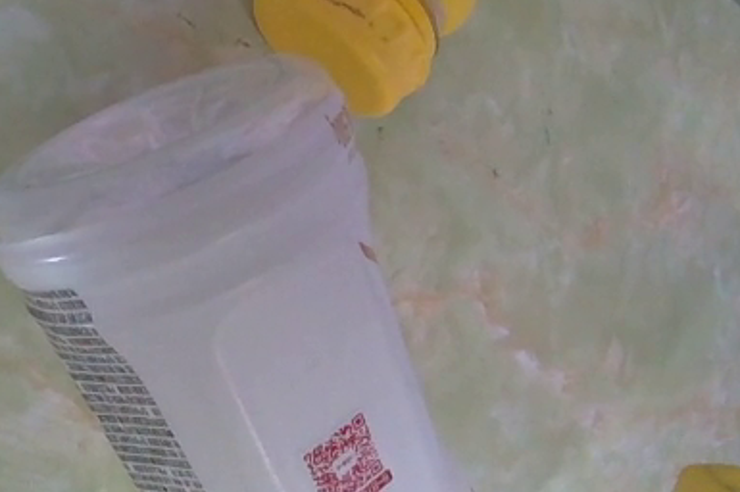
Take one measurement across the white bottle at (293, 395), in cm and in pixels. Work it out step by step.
Real size: about 5.7 cm
Edge pixels: (120, 454), (406, 357)
Size in the image = sqrt((406 - 120)^2 + (454 - 357)^2) = 302 px
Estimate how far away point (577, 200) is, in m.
0.279
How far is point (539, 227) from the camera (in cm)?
26.7
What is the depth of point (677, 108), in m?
0.315
